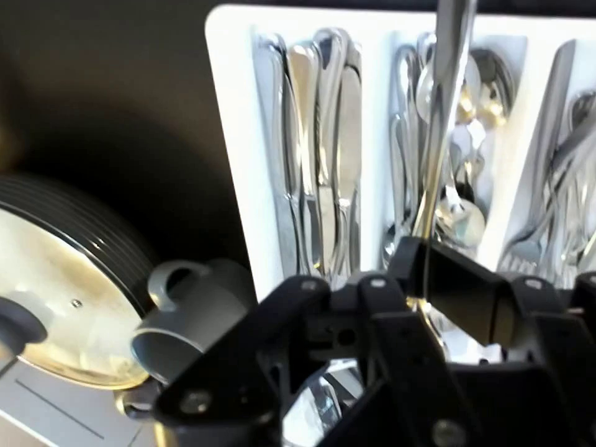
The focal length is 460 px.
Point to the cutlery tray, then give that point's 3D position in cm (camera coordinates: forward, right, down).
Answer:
(238, 93), at (30.6, -3.8, -8.6)

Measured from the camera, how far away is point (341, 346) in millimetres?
121

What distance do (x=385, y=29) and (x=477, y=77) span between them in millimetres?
61

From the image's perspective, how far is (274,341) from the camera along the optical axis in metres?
0.102

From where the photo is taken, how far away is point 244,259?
450 mm

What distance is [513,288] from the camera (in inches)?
4.52

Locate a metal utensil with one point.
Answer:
[449,84]

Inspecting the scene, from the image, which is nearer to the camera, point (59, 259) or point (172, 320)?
point (172, 320)

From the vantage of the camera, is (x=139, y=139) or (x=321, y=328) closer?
(x=321, y=328)

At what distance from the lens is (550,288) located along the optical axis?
11.6cm

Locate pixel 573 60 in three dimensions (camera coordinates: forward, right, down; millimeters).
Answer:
(249, 159, -94)

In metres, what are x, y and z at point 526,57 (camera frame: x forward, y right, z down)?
(0.240, 0.125, -0.091)

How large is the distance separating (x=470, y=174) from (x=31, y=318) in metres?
0.415

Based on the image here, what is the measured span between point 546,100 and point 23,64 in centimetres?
40.0

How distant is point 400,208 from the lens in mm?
343

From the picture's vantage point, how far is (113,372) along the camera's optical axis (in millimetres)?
486

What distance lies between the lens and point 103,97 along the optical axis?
1.273ft

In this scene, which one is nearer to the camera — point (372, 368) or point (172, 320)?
point (372, 368)

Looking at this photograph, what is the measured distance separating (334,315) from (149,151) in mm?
336
